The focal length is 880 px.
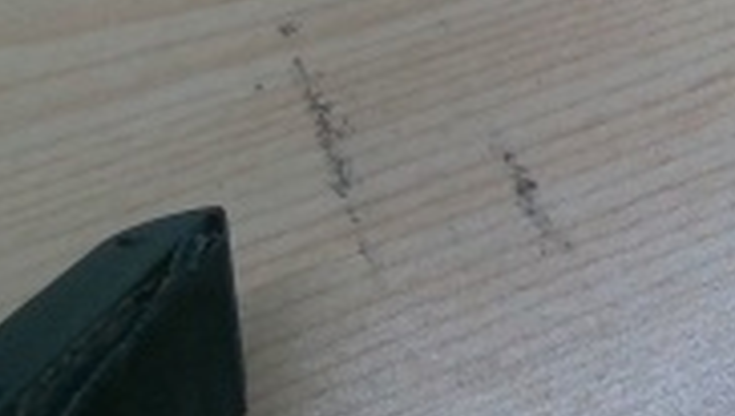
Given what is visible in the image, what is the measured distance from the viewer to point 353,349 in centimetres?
10.2

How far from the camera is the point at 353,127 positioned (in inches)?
4.58

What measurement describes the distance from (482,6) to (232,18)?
3.5cm

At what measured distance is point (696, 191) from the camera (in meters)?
0.104

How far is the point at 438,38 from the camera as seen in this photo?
0.397 ft

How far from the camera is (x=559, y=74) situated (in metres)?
0.115

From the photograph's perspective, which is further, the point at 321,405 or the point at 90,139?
the point at 90,139

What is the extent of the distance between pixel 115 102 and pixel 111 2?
0.059ft

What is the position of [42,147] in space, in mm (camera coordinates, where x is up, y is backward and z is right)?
(8, -122, -41)

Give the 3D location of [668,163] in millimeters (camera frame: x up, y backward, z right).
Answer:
(6, -107, 38)

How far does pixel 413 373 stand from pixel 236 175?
35 millimetres

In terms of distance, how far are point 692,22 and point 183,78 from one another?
0.231 feet

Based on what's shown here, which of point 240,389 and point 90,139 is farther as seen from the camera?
point 90,139

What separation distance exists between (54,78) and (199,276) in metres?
0.059

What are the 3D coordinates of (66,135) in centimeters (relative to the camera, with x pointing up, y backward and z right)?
(1.0, -12.3, -3.8)

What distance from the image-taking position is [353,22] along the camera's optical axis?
0.124 m

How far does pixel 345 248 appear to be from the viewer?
10.9cm

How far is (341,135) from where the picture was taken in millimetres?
116

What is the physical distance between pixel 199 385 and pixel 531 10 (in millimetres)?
70

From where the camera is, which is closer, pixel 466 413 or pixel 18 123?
pixel 466 413

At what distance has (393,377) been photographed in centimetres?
10.0
